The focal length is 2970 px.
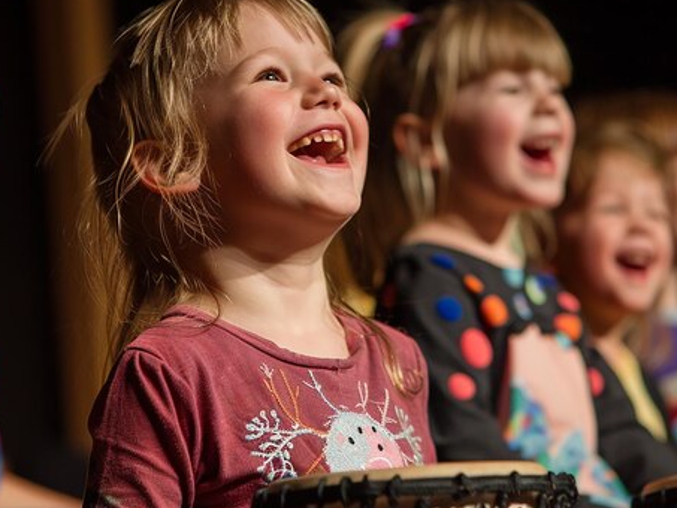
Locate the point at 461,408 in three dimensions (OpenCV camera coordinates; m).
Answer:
(0.19, 0.23, 4.50)

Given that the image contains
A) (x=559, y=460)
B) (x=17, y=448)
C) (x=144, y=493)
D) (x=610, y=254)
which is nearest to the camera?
(x=144, y=493)

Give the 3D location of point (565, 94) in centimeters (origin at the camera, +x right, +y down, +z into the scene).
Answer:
(78, -55, 1015)

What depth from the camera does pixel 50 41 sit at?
365 inches

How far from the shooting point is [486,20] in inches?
205

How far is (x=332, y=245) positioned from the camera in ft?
14.5

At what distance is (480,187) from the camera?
16.7 feet

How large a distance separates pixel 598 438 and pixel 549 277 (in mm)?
324

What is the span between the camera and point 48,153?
157 inches

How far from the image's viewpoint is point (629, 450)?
5.21 meters

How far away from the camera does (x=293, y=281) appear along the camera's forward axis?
3742mm

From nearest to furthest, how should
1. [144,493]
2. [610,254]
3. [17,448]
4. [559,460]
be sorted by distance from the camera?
[144,493], [559,460], [610,254], [17,448]

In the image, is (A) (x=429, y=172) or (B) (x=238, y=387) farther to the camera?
(A) (x=429, y=172)

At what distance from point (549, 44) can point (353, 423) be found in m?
1.81

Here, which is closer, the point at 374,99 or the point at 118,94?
the point at 118,94

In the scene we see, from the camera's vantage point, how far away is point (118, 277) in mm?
3824

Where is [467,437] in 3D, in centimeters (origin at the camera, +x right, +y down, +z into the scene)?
(19, 27, 443)

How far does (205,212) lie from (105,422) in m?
0.44

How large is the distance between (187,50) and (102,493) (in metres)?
0.71

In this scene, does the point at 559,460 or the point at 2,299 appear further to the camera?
the point at 2,299

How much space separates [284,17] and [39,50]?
555 cm

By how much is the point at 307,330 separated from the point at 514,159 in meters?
1.38

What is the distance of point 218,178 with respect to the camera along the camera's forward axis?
12.2 feet
